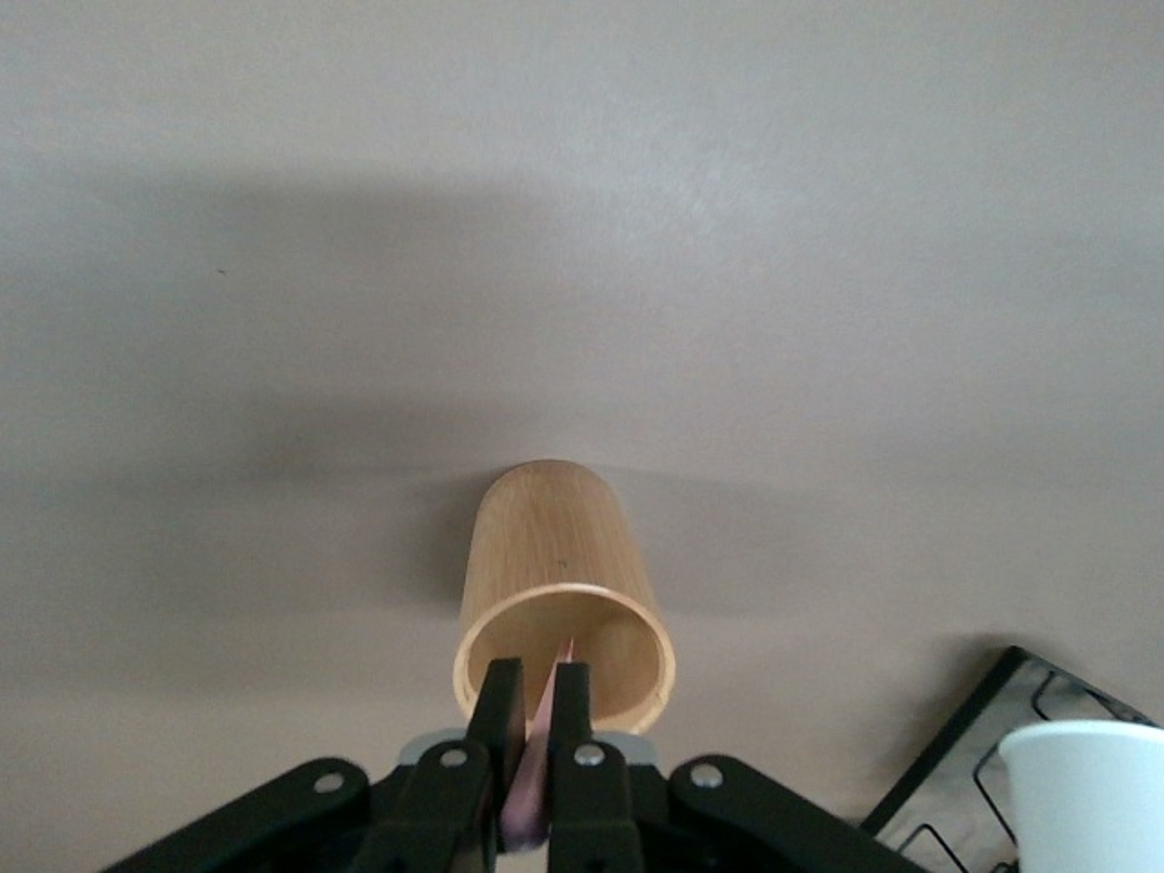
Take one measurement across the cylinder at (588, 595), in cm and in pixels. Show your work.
Actual span ~ 7.5 cm
Edge pixels: (467, 582), (655, 603)
Apparent span = sqrt((655 - 467)**2 + (603 - 582)**2) = 189 px
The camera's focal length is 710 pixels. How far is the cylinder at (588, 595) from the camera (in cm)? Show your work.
Depth = focal length * actual span / apparent span = 710 * 7.5 / 189 = 28.2 cm
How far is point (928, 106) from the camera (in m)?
0.321
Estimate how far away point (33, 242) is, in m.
0.309
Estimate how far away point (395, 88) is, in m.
0.301
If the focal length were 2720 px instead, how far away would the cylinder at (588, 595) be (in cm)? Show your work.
Depth = focal length * actual span / apparent span = 2720 * 7.5 / 189 = 107.9 cm
